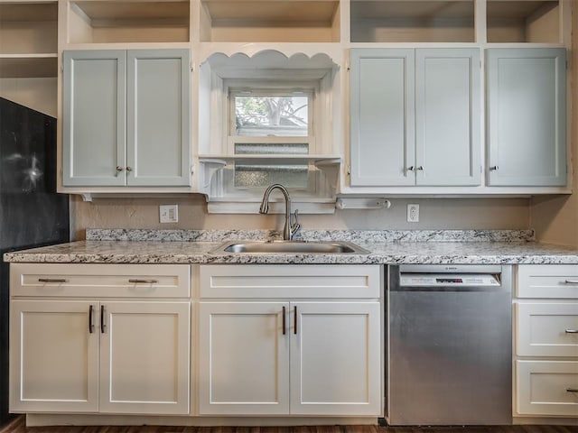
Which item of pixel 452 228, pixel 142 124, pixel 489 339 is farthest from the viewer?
pixel 452 228

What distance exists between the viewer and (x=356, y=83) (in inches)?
73.6

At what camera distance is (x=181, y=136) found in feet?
6.13

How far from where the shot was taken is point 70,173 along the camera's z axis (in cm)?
187

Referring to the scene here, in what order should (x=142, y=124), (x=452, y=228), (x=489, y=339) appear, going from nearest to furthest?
(x=489, y=339) → (x=142, y=124) → (x=452, y=228)

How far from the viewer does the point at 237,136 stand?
87.8 inches

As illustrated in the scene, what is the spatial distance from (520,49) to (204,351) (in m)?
2.32

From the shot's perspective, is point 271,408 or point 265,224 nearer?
point 271,408

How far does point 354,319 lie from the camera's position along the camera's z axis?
1.58 m

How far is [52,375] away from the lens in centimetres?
161

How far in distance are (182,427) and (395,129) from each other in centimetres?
191

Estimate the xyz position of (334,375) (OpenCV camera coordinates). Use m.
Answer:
(0.22, 0.75, 1.59)

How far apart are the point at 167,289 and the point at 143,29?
1730 millimetres

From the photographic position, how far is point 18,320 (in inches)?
63.1

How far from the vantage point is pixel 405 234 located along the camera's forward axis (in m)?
2.18

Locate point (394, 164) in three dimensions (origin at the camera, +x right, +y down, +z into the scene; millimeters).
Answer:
(588, -290, 1876)

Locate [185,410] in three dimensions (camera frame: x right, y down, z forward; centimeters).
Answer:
(-49, 93, 160)

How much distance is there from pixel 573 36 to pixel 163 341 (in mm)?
2713

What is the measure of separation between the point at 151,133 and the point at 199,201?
52 cm

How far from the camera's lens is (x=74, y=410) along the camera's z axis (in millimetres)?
1608

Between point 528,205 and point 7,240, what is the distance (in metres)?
3.00

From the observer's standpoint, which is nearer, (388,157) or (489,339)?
(489,339)
